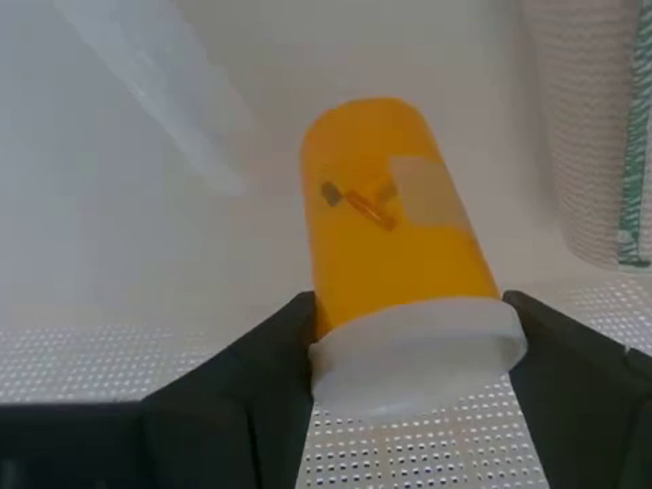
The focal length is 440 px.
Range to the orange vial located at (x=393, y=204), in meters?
0.096m

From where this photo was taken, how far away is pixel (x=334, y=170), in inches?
4.2in

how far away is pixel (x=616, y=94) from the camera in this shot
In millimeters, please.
118mm

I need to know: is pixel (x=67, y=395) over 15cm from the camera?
Yep

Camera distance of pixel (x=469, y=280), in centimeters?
8.8cm

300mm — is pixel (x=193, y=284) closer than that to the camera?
Yep

